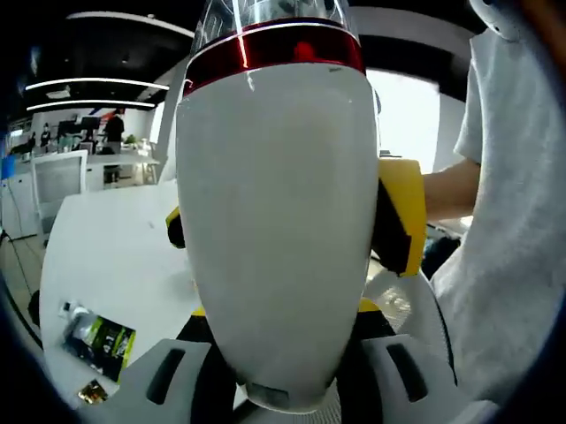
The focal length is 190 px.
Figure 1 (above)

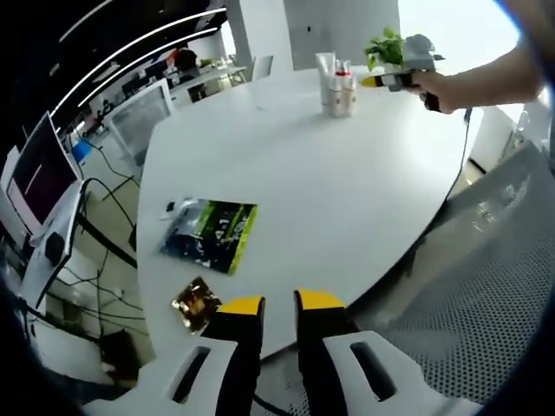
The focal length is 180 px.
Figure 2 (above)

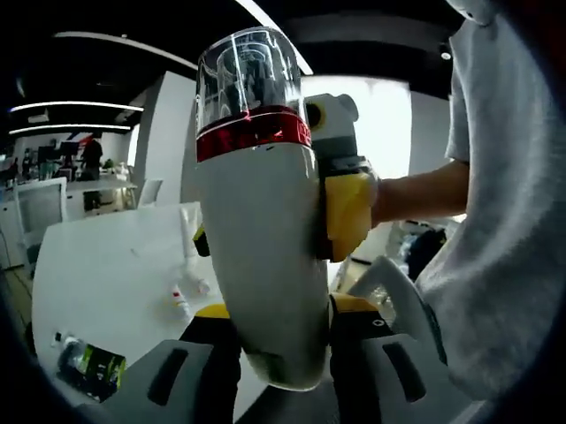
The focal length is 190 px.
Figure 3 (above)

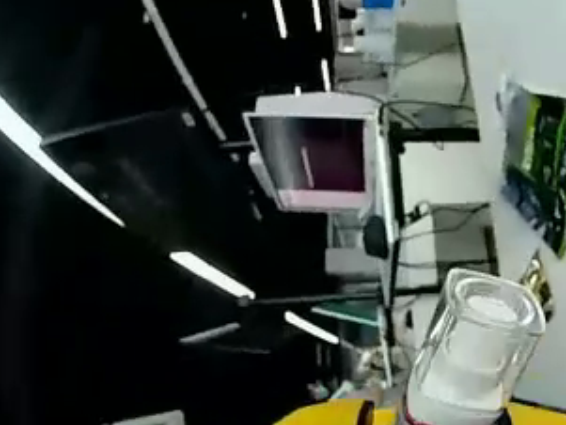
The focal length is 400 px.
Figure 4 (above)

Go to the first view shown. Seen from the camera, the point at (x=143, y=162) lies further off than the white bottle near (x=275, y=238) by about 193.8 centimetres.
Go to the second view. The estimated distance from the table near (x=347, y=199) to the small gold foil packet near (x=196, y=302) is 26.4 centimetres.
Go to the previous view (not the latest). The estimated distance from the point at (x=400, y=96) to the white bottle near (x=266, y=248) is 297.5 centimetres.
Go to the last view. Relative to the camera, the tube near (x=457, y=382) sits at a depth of 8.4 centimetres.
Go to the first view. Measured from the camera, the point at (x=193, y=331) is 6.5 centimetres away.
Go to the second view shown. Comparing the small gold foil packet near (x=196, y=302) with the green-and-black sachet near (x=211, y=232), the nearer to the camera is the small gold foil packet.
